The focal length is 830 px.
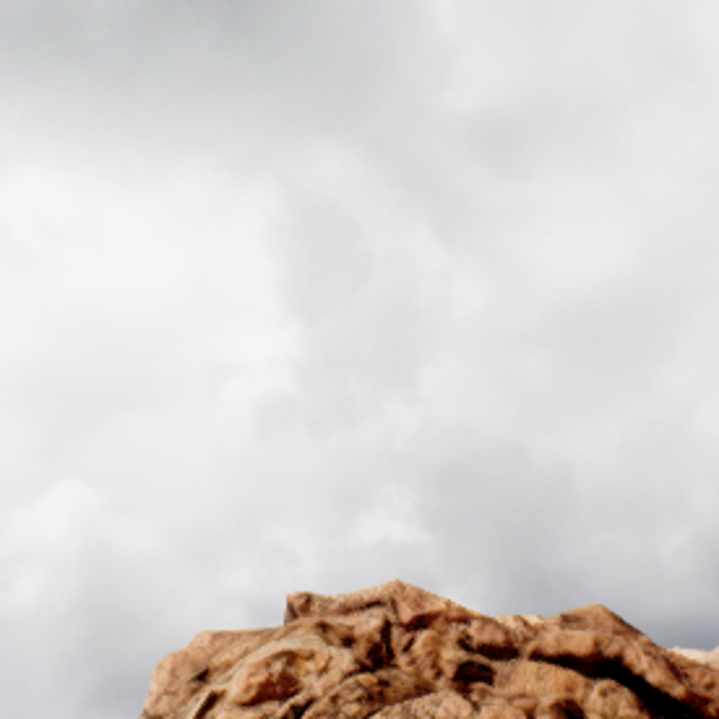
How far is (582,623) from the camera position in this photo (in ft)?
150

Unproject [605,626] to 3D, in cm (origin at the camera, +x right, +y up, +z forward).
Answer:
(1393, -1544, 4502)

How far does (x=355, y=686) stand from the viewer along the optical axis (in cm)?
3131

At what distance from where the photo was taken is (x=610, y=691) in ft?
113

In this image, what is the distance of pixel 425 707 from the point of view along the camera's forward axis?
98.3 ft

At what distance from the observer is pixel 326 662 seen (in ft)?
107

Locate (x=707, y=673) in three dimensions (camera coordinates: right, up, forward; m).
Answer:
(18.36, -16.89, 41.64)

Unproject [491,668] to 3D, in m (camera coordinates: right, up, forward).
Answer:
(5.90, -14.00, 35.57)

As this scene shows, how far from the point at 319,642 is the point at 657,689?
15.3m

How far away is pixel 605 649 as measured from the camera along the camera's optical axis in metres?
36.5

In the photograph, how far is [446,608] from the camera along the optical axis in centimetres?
3728

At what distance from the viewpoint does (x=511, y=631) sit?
37.2 meters

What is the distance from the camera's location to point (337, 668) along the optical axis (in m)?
32.3
